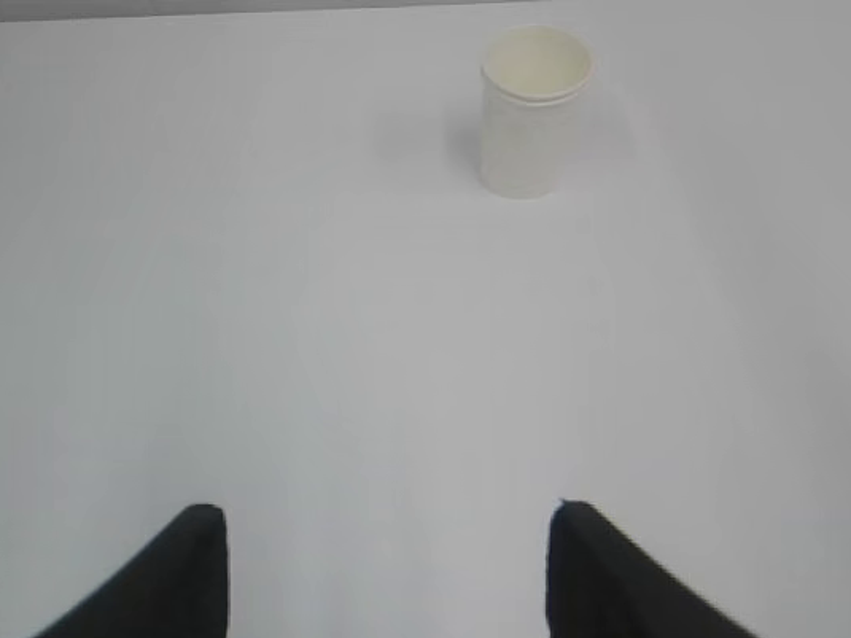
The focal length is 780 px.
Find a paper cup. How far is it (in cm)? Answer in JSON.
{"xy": [538, 67], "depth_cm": 50.4}
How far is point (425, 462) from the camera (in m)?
0.40
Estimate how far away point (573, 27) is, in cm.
64.4
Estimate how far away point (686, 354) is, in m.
0.44
